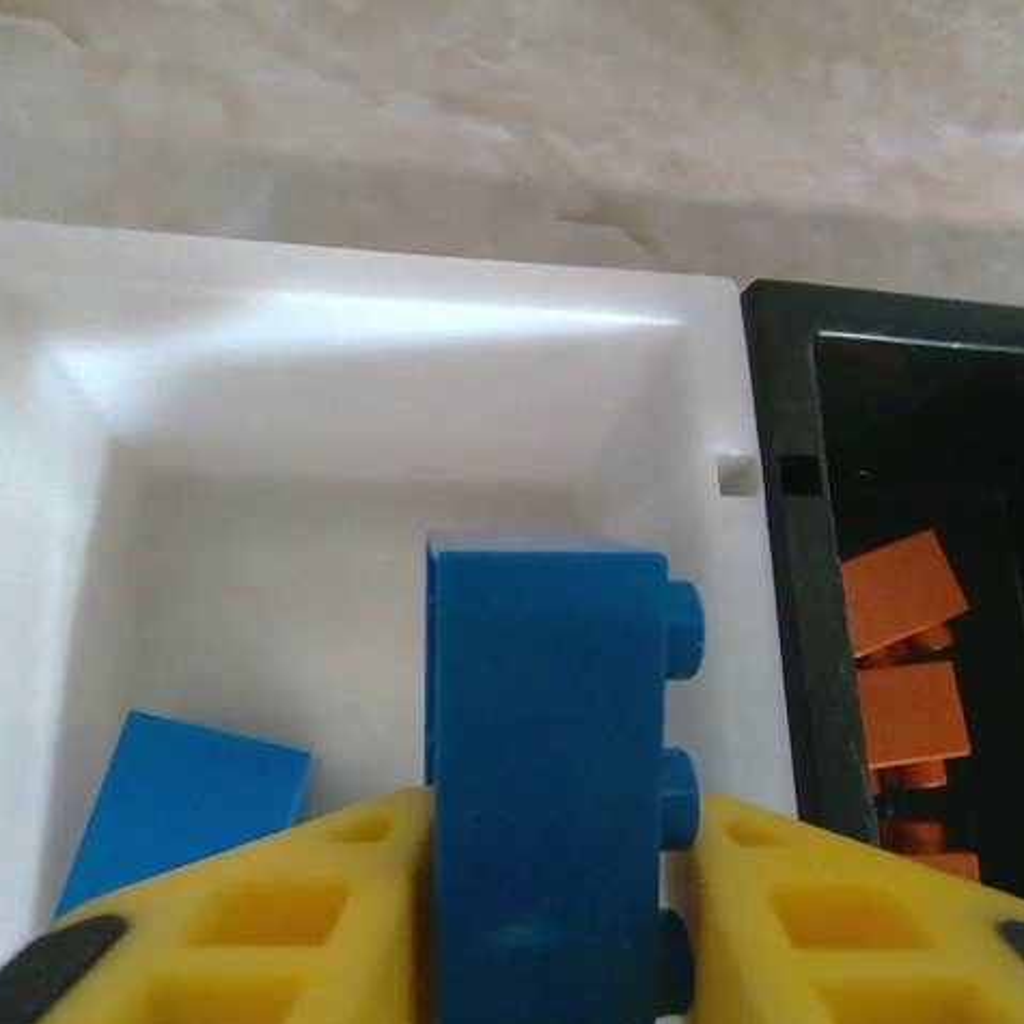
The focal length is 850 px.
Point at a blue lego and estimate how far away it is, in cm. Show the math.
Location: (546, 690)
Edges: (427, 783), (695, 783)
Size in pixels = 695 - 427 = 268 px
True size ~ 2.4 cm
Depth = focal length * true size / size in pixels = 850 * 2.4 / 268 = 7.6 cm
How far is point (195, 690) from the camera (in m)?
0.176
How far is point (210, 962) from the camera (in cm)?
5.9
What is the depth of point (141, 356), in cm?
13.5
